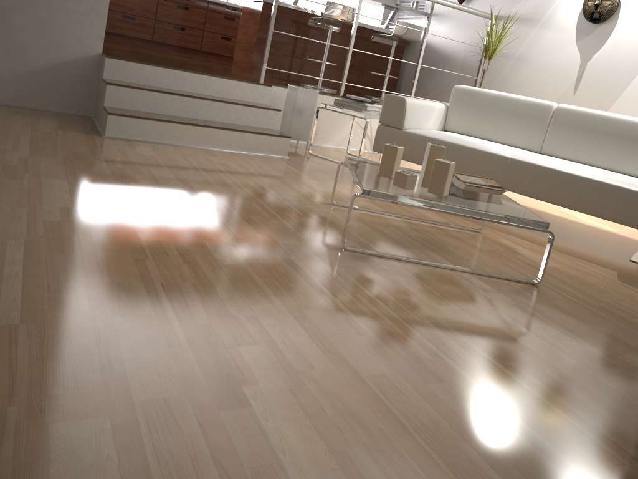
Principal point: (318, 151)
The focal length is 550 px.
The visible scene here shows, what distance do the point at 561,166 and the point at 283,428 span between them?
8.08 feet

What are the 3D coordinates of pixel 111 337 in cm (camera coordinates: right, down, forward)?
(-44, 39, 116)

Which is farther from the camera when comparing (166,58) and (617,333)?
(166,58)

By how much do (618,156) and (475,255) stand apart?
152 cm

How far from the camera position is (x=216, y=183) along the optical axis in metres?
2.67

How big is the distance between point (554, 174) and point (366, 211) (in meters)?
1.06

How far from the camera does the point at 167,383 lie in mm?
1045

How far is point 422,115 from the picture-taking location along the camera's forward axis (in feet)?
12.0

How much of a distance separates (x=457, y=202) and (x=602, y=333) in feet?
2.11

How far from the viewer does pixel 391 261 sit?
2042mm

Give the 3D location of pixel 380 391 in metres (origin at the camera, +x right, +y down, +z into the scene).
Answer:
(0.13, 0.51, 1.16)

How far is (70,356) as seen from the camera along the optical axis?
1.07 meters

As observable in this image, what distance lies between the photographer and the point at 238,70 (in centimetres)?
601

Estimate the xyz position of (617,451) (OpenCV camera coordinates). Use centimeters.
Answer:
(61, 62, 112)

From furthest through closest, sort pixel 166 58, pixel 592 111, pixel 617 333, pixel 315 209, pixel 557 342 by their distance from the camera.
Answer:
1. pixel 166 58
2. pixel 592 111
3. pixel 315 209
4. pixel 617 333
5. pixel 557 342

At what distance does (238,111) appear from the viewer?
3838 millimetres

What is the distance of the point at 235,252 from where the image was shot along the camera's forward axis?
1803 mm

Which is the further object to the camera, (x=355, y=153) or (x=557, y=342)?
(x=355, y=153)

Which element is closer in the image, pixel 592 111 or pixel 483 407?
pixel 483 407

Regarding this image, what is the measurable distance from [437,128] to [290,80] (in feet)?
7.93

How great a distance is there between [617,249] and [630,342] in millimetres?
1467

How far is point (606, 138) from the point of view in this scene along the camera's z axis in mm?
3331

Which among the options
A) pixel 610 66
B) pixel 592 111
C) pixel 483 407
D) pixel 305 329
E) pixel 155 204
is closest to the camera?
pixel 483 407
